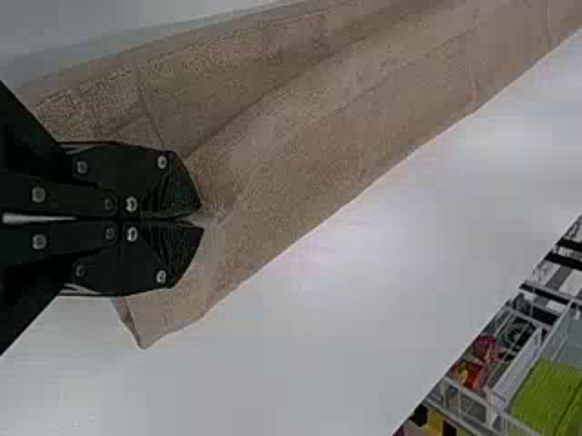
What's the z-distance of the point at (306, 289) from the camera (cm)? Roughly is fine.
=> Maybe 36 cm.
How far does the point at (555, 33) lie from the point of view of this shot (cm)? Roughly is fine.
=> 51 cm or so.
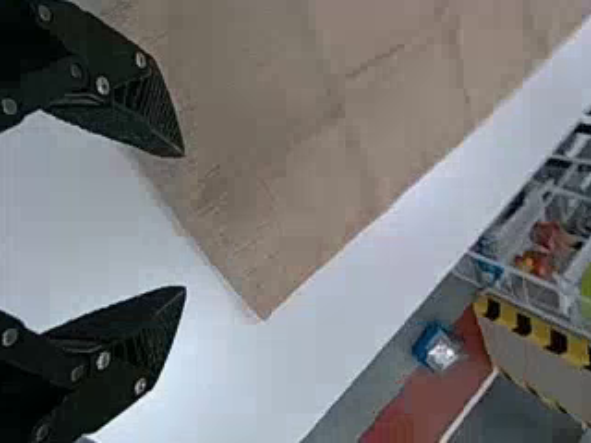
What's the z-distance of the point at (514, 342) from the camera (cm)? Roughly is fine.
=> Maybe 224 cm.
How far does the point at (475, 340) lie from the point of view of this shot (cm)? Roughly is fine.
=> 250 cm or so.
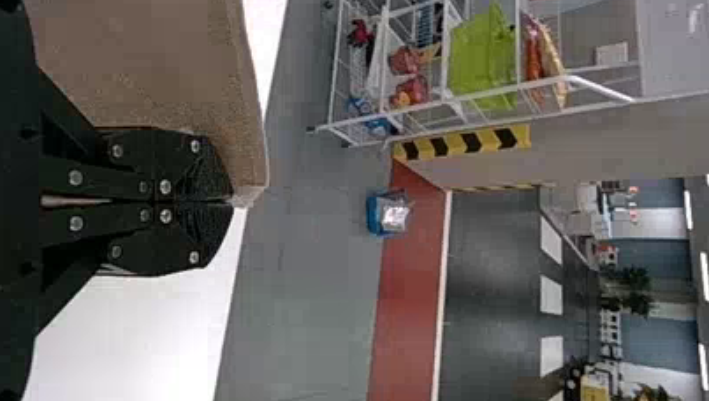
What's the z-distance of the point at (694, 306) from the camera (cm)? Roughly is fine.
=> Maybe 985 cm.
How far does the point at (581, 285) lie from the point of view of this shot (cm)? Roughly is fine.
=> 922 cm or so.
